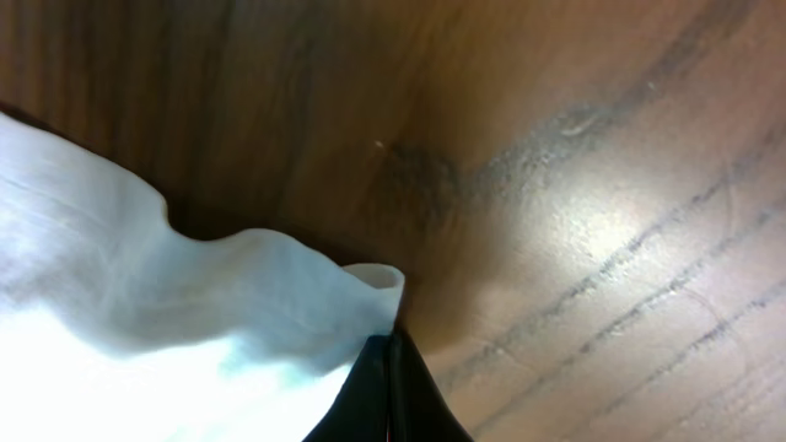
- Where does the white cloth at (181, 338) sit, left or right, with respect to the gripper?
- Left
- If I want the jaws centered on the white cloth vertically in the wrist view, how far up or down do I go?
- Up: 0.4 centimeters
